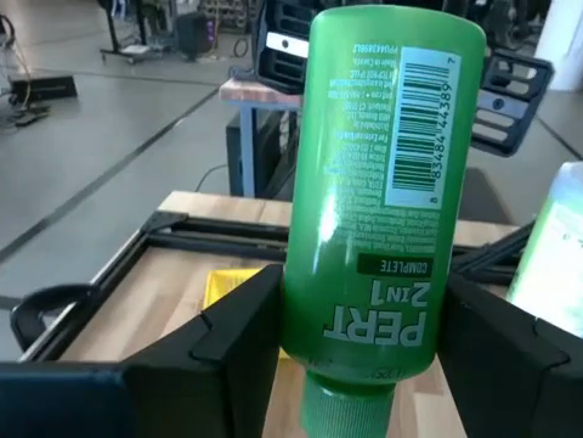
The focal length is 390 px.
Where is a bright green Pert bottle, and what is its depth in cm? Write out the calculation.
Location: (378, 183)
Opposite edges: (292, 214), (453, 232)
Size in pixels = sqrt((453 - 292)^2 + (232 - 214)^2) = 162 px
Real size: about 3.6 cm
Distance = focal length * real size / size in pixels = 390 * 3.6 / 162 = 8.7 cm
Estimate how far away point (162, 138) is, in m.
3.236
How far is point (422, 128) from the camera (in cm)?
7.8
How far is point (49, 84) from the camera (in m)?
3.727
